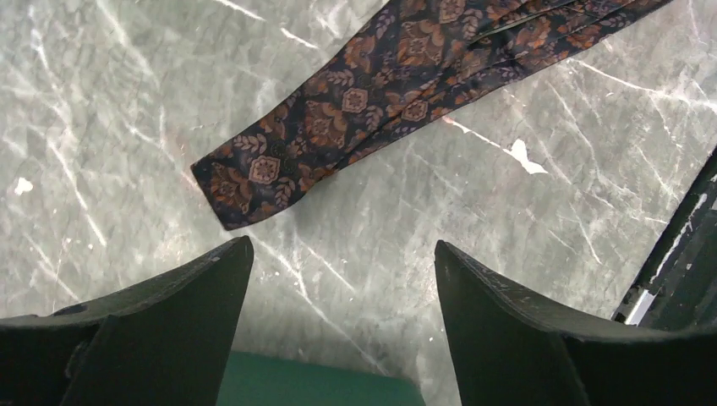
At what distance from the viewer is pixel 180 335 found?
90 millimetres

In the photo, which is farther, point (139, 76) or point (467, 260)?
point (139, 76)

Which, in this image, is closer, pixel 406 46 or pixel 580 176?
pixel 406 46

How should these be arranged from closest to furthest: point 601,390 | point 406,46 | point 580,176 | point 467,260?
point 601,390, point 467,260, point 406,46, point 580,176

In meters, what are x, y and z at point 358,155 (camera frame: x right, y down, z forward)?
(0.000, -0.035, 0.256)

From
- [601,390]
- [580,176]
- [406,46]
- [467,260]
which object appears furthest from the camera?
[580,176]

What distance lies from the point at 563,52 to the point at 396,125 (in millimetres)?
126

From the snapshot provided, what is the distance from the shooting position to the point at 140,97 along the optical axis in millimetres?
254

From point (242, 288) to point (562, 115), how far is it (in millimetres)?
248

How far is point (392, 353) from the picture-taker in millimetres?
277

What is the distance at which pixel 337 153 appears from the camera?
25.2cm

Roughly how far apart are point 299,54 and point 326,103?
0.134 feet

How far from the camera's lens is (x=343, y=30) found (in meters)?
0.252

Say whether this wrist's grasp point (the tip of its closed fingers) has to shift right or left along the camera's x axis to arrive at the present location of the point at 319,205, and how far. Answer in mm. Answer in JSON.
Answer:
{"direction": "left", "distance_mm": 22}

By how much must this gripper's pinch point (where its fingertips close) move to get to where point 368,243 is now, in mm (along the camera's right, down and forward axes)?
(14, 10, 119)

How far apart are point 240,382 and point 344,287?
0.303ft

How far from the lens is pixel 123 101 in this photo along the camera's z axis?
0.254 m

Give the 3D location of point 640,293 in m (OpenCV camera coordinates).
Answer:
(0.217, 0.067, 0.277)

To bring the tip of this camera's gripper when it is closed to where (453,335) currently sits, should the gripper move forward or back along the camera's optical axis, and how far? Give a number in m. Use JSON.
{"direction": "back", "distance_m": 0.029}

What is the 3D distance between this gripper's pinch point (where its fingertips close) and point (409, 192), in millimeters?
127

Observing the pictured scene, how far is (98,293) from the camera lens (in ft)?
0.877

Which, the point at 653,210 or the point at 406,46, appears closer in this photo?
the point at 406,46

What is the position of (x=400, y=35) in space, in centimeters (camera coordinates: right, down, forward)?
(2.9, -11.4, 24.6)

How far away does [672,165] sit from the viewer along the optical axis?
26.7cm

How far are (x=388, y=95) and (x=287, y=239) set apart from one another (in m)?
0.125

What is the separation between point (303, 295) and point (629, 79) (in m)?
0.284

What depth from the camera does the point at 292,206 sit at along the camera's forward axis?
0.867 ft
